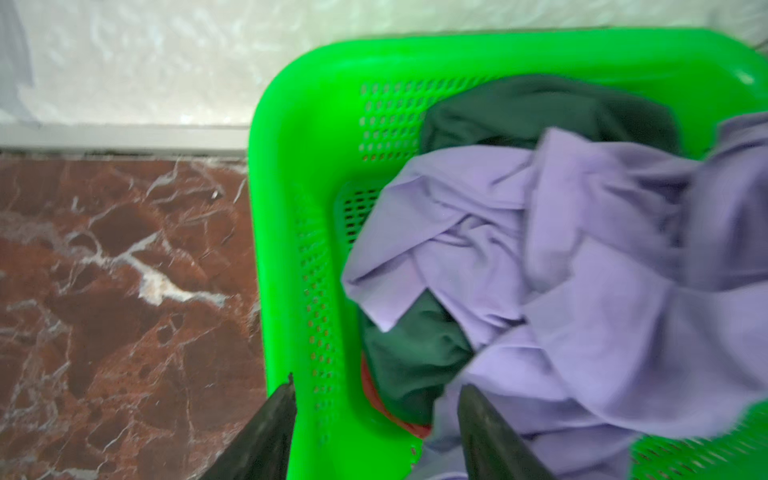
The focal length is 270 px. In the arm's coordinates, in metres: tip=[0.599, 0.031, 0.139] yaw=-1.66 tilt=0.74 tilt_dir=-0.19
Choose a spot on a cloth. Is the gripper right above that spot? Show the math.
Cloth: at (505, 112)
Spot straight below the gripper: (357, 357)
Error right in the picture ≈ 0.089 m
Error up in the picture ≈ 0.143 m
Picture right, in the arm's axes = (cos(yaw), sin(yaw)) = (cos(-1.66), sin(-1.66)) = (-0.089, -0.996)
Picture up, in the arm's axes = (-sin(yaw), cos(yaw)) = (0.996, -0.089)
Move = error right × picture right + error up × picture up = 0.089 × (-0.089, -0.996) + 0.143 × (0.996, -0.089) = (0.135, -0.101) m
Target = tip + move = (0.599, 0.031) + (0.135, -0.101) = (0.734, -0.070) m
Distance to move = √(0.135² + (-0.101)²) = 0.169 m
Lined up (within 0.02 m)? 0.169 ≥ 0.02, so no
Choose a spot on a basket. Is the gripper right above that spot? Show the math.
Basket: at (340, 112)
Spot straight below the gripper: (357, 357)
Error right in the picture ≈ -0.017 m
Error up in the picture ≈ 0.145 m
Picture right, in the arm's axes = (cos(yaw), sin(yaw)) = (cos(-1.66), sin(-1.66)) = (-0.089, -0.996)
Picture up, in the arm's axes = (-sin(yaw), cos(yaw)) = (0.996, -0.089)
Move = error right × picture right + error up × picture up = -0.017 × (-0.089, -0.996) + 0.145 × (0.996, -0.089) = (0.146, 0.004) m
Target = tip + move = (0.599, 0.031) + (0.146, 0.004) = (0.745, 0.035) m
Distance to move = √(0.146² + 0.004²) = 0.146 m
Lined up (within 0.02 m)? 0.146 ≥ 0.02, so no
